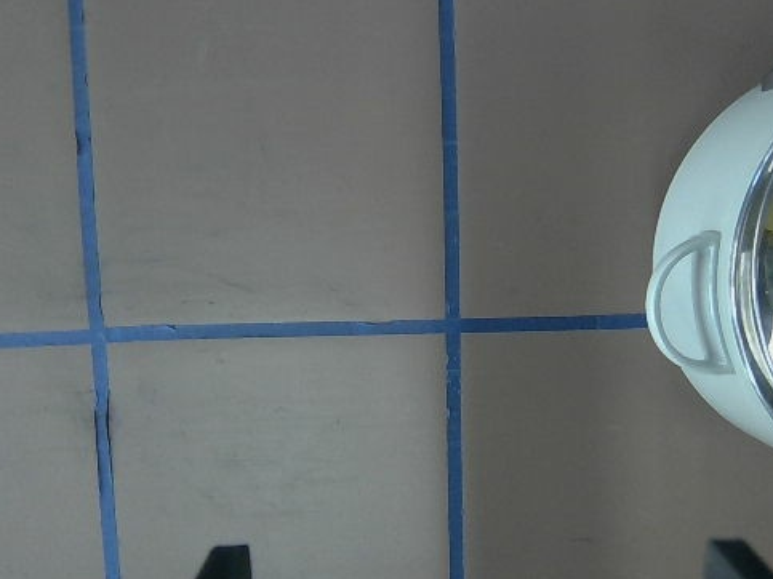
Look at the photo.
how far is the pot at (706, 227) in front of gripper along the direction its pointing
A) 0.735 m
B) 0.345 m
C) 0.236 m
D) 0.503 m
C)
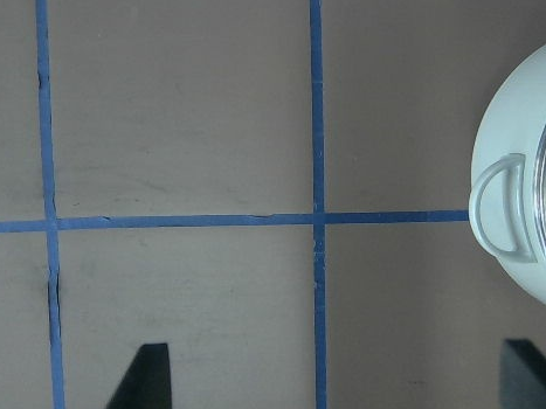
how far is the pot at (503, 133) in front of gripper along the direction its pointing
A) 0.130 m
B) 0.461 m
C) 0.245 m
C)
